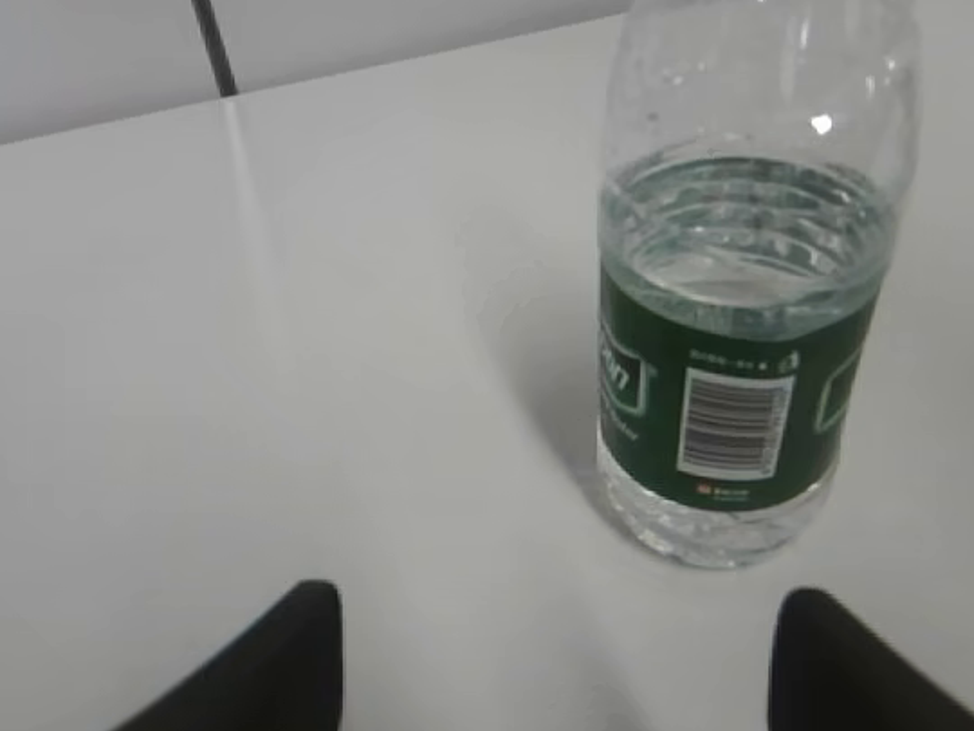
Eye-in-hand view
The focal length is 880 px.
Measured at the fingertips, my distance to the bottle at x=745, y=347 is 6.9cm.
